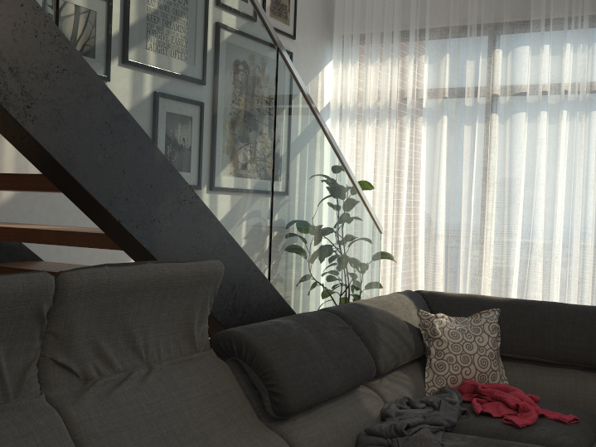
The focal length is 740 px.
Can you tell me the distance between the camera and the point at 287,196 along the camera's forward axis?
291 centimetres

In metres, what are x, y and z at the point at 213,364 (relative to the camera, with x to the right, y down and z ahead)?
(-0.25, 0.42, 2.19)

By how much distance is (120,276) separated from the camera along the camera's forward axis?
6.08ft

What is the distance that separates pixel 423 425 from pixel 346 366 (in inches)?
12.6

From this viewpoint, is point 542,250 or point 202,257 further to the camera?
point 542,250

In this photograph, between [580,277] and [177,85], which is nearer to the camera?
[177,85]

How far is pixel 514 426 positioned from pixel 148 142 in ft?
5.17

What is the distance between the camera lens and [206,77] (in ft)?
8.00

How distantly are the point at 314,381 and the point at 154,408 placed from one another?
0.59m

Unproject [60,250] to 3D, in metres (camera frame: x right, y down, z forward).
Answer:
(-1.09, 0.12, 3.44)

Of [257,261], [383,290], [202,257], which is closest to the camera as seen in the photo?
[202,257]

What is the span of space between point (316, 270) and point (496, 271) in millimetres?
2099

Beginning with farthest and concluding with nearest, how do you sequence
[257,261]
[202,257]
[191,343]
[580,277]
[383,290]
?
[383,290] → [580,277] → [257,261] → [202,257] → [191,343]

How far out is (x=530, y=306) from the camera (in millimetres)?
3275

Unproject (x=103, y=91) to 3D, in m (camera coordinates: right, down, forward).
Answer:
(-0.52, -0.35, 1.99)

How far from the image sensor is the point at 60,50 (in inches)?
73.2

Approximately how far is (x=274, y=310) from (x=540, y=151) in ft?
9.20

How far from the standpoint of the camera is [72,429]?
1683mm

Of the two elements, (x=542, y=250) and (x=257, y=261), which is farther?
(x=542, y=250)

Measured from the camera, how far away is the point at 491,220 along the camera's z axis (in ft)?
16.0

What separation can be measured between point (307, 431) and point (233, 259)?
0.65 m

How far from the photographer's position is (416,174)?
5248 millimetres

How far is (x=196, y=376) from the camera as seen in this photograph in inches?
82.4
